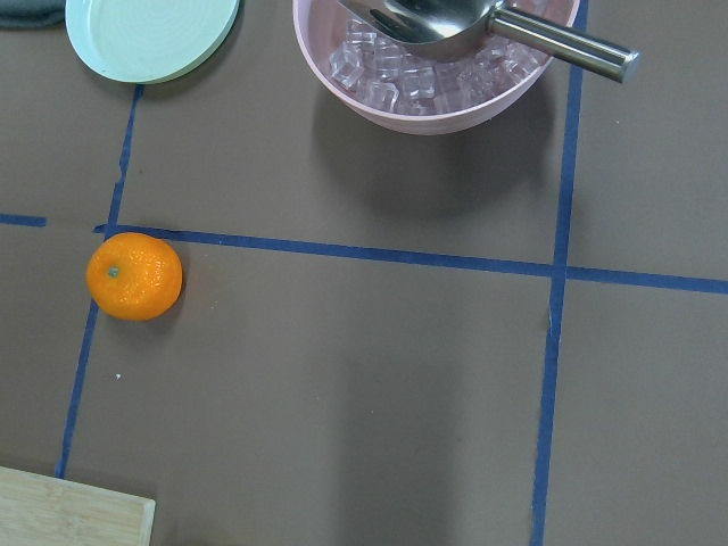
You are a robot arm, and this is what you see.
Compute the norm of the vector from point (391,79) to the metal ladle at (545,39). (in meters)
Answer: 0.118 m.
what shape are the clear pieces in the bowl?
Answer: Roughly cube-shaped
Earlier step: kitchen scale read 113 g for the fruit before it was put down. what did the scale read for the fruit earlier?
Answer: 113 g
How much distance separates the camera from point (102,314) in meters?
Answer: 0.472 m.
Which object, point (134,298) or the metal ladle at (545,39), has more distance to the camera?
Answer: Point (134,298).
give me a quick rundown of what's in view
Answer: A grey surface is marked out with blue tape lines, with an orange citrus fruit on the left. At the top there's a pink bowl of clear ice-like cubes with a metal scoop resting in it, next to part of a pale green plate or lid. A corner of a light wooden piece shows at the bottom left.
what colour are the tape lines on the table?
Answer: The tape lines are blue.
